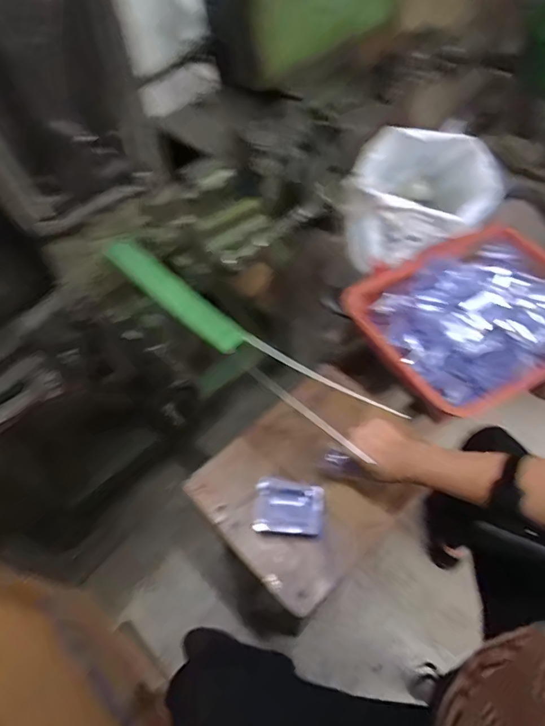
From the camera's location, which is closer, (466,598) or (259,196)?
(259,196)

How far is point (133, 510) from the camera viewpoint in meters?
1.03

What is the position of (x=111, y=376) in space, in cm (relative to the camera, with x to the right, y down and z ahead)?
(-28.4, 2.3, 78.6)

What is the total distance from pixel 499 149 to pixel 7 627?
2569 mm

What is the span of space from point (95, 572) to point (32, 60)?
938mm

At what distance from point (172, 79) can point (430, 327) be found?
1.01m

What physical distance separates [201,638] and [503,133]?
2356mm

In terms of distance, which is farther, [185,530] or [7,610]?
[185,530]

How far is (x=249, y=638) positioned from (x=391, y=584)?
0.33 meters

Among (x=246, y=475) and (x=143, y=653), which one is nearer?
(x=246, y=475)

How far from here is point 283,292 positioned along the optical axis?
49.98 inches

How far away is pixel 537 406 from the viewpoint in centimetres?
123.9

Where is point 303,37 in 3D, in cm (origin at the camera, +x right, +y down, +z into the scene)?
(6.0, -62.7, 85.6)

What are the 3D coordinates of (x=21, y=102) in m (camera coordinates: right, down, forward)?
(-0.237, -0.246, 0.420)

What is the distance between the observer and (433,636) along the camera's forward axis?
0.95m

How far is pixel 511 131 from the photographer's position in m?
2.03

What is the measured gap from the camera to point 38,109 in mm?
437

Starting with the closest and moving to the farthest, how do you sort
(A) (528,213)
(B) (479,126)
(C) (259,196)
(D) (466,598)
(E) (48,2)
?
(E) (48,2) < (C) (259,196) < (D) (466,598) < (A) (528,213) < (B) (479,126)

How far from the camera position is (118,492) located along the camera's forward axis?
3.390 feet

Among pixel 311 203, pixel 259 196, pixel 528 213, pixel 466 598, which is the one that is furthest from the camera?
pixel 528 213

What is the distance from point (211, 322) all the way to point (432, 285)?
0.64 m

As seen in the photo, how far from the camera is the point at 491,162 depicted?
1079mm

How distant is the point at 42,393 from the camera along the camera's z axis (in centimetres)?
59.4
